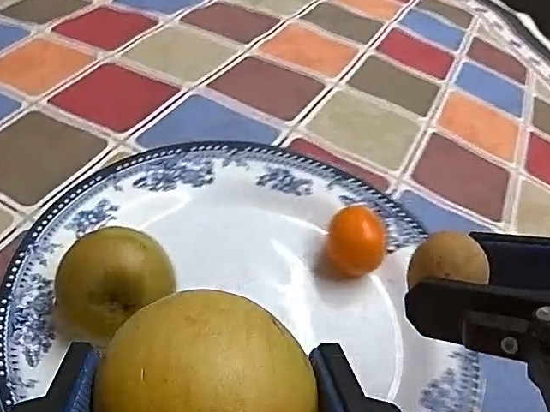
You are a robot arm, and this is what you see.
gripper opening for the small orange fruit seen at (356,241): 2.9 centimetres
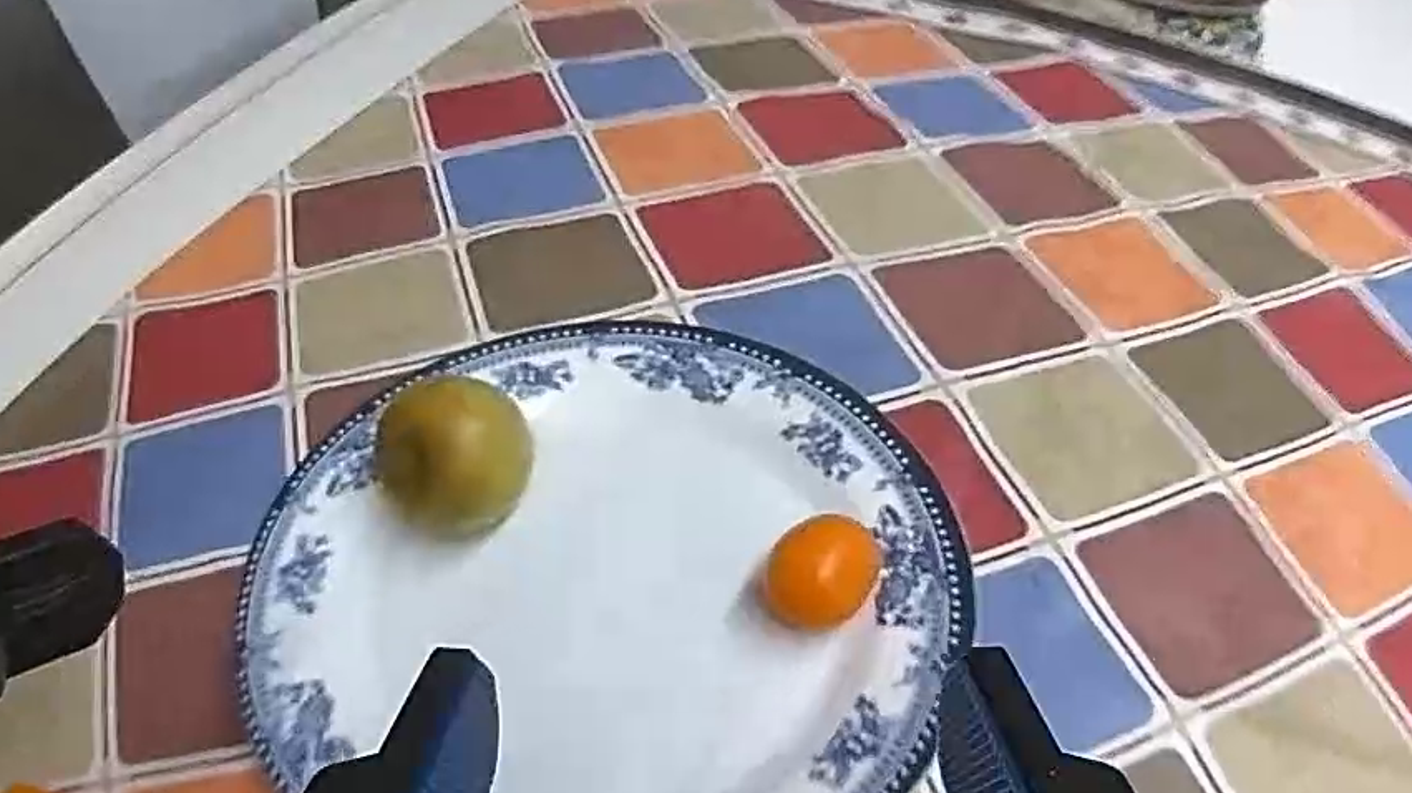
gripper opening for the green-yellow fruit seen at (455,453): 5.1 centimetres
